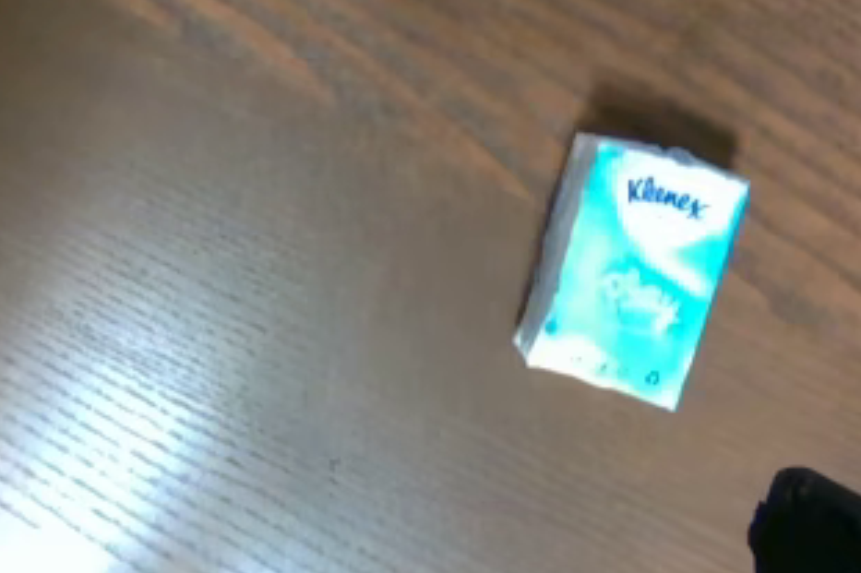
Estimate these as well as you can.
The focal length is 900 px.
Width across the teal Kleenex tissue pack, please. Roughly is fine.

53 millimeters.

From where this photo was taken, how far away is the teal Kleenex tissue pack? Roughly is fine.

272 millimeters.

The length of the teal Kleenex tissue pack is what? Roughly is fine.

75 millimeters.

